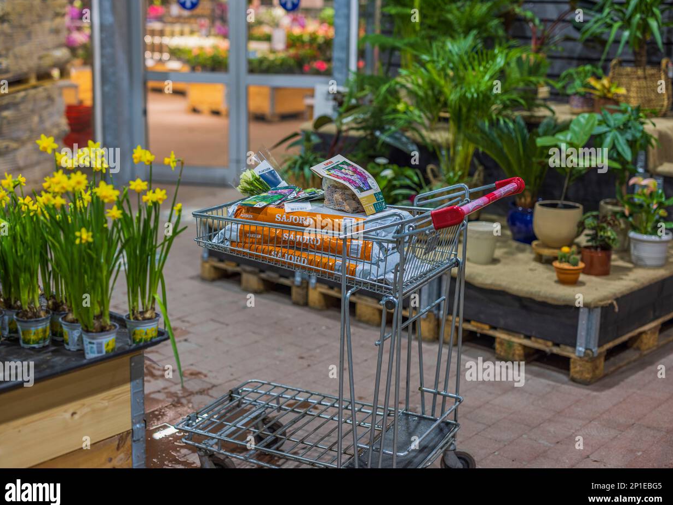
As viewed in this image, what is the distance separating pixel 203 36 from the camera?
8050 millimetres

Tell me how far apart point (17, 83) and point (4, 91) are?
1.03 ft

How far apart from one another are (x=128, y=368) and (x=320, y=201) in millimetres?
866

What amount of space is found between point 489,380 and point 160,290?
2.50 m

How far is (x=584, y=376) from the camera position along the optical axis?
14.2 ft

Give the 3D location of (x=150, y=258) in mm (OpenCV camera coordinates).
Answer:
(-610, 21, 2898)

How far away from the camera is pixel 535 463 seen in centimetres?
353

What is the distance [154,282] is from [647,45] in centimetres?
494

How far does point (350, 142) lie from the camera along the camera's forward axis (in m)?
6.29

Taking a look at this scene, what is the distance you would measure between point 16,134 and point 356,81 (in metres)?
2.83

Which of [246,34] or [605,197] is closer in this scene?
[605,197]

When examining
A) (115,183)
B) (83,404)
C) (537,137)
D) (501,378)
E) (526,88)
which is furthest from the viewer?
(115,183)

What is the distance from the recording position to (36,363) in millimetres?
2707

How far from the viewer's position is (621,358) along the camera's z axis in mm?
4632

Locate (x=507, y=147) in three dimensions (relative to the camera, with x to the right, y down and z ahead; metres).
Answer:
(0.99, -0.61, 5.14)

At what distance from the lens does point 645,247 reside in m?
4.83

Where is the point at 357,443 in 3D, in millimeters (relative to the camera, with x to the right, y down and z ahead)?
(70, 641, 2967)

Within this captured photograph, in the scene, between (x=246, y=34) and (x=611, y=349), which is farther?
(x=246, y=34)

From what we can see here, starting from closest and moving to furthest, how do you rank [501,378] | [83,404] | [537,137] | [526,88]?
[83,404], [501,378], [537,137], [526,88]

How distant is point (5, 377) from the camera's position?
102 inches

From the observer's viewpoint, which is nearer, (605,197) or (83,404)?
(83,404)

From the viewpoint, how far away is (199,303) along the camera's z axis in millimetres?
5391

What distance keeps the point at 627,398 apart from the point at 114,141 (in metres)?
5.37
